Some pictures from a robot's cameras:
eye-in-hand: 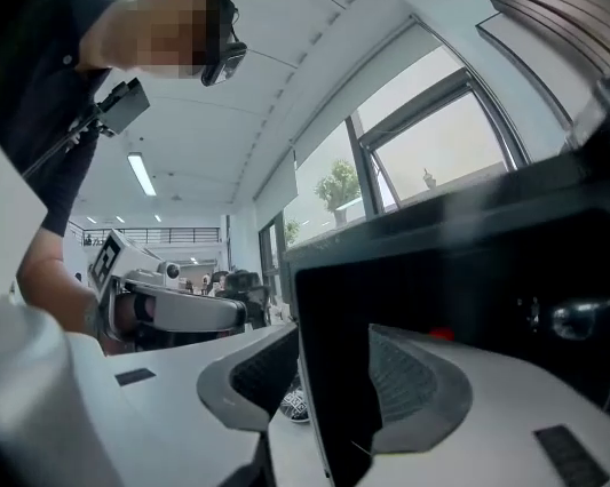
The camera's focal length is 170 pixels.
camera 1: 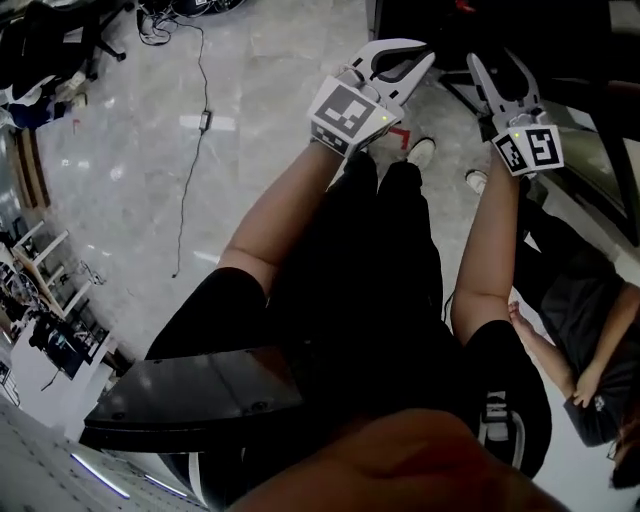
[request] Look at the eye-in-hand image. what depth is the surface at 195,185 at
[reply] 2.94 meters
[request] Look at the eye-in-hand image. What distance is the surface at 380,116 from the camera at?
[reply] 0.98 meters
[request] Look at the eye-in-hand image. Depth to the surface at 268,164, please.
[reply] 2.32 meters
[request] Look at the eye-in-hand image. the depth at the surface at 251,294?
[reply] 1.52 meters
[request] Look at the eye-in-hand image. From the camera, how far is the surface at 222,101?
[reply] 1.50 meters
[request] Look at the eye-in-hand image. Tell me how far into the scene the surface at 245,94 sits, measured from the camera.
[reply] 1.48 meters
